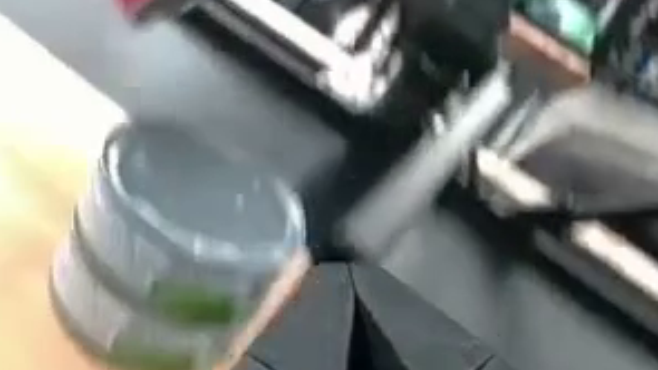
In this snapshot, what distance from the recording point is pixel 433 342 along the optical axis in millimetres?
77

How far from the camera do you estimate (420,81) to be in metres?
0.654

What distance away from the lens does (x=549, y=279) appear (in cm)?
63.9

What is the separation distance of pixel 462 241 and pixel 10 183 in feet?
1.282

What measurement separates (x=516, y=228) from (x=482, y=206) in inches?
1.39

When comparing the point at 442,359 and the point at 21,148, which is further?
the point at 21,148

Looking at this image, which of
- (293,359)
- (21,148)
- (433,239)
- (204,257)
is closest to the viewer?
(293,359)

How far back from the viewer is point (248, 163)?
30.1 cm

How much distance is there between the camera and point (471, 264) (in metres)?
0.588

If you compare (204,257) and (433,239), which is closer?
(204,257)

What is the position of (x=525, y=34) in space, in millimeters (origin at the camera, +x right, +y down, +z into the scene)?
(449, -347, 1688)

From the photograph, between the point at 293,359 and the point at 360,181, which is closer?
the point at 293,359

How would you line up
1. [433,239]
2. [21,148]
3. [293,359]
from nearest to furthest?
1. [293,359]
2. [21,148]
3. [433,239]

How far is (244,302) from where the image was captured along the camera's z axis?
0.265 m

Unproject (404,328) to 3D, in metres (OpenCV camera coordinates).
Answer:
(0.008, 0.016, 0.081)

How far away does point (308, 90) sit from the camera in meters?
0.704

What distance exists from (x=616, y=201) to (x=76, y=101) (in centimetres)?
45.6

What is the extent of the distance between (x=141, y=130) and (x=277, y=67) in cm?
43.8

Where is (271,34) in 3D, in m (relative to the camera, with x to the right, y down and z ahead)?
(-0.061, -0.157, 0.749)

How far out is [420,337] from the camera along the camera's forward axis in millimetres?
78

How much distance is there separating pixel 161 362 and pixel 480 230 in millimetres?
427

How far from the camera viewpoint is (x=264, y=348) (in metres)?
0.075

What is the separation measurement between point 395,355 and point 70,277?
0.701 feet
